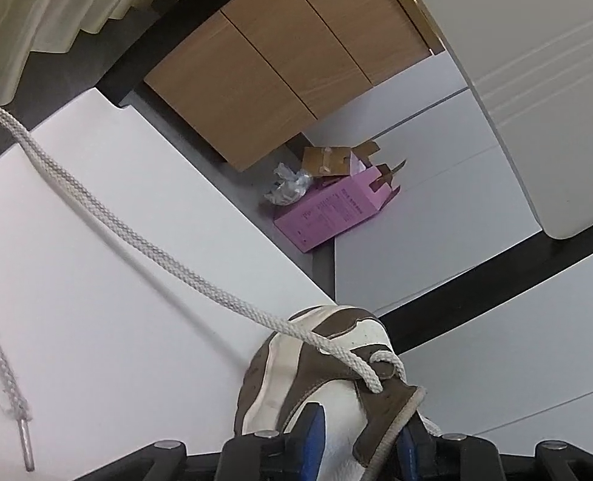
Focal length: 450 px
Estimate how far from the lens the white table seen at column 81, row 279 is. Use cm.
~18.9 cm
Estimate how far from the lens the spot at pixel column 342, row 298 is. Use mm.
~1085 mm
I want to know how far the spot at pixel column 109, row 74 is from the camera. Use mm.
~258 mm
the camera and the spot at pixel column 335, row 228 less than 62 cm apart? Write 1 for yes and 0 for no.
0
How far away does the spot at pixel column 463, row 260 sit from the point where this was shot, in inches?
~35.4 in
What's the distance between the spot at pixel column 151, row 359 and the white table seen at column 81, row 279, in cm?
~4.9 cm
